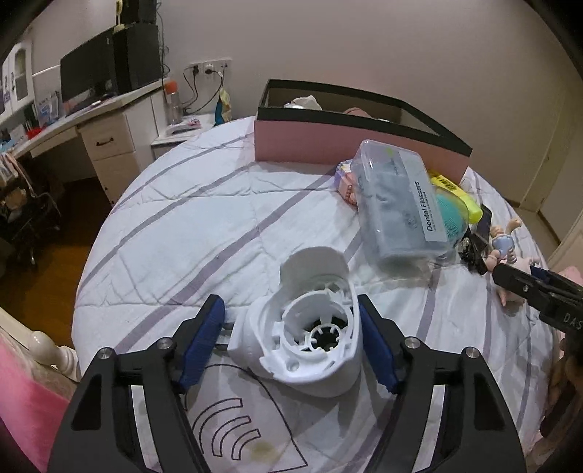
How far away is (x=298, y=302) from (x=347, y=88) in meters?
0.419

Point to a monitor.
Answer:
(87, 73)

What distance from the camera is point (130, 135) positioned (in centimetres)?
69.8

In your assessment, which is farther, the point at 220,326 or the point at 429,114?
the point at 429,114

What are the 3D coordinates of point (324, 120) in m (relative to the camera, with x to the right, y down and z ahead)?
(0.037, -0.115, 0.193)

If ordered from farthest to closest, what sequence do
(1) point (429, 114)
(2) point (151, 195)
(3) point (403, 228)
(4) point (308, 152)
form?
(1) point (429, 114) > (4) point (308, 152) > (2) point (151, 195) > (3) point (403, 228)

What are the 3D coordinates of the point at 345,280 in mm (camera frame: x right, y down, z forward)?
(29, 20, 104)

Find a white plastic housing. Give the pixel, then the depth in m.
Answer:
[310,328], 0.099 m

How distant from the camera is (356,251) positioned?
14.6 cm

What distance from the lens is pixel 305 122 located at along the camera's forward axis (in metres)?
0.194

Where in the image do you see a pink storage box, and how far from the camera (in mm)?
[350,142], 208 mm

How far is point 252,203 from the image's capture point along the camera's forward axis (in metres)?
0.172

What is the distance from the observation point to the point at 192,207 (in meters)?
0.163

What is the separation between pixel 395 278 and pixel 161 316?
14.3cm

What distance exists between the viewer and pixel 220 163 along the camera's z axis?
0.697 ft

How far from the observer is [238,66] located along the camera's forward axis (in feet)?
3.109

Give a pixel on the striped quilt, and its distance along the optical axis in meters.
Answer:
(182, 218), 0.154 meters

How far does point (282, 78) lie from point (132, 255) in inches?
50.60

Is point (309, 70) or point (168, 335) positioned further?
point (309, 70)

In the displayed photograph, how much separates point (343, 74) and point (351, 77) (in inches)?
1.93

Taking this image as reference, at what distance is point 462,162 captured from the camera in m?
0.214
